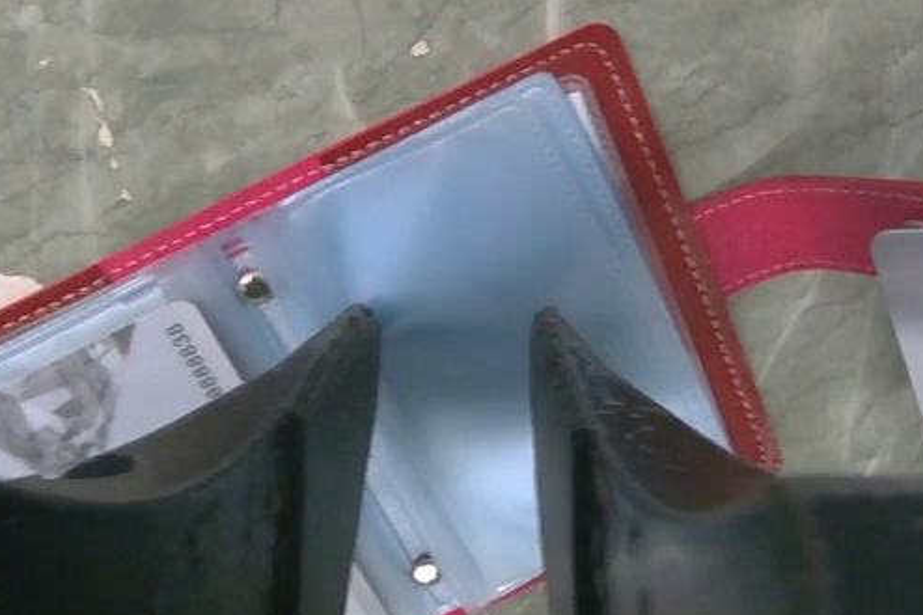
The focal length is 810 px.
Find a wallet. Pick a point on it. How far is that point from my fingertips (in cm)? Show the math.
Where the fingertips would meet: at (451, 321), depth: about 14.9 cm
Wallet: at (495, 207), depth: about 14.2 cm
Forward = object depth - fingertip depth = 14.2 - 14.9 = -0.7 cm
Right of the fingertips: about 0.8 cm
Down from the fingertips: about -2.1 cm
Straight-line distance = sqrt(forward^2 + right^2 + down^2) = sqrt((-0.7)^2 + 0.8^2 + (-2.1)^2) = 2.4 cm
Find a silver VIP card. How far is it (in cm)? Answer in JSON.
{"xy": [148, 371], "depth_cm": 14.0}
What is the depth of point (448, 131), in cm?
14.0
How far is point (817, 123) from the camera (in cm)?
15.8
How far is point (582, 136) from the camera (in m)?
0.141
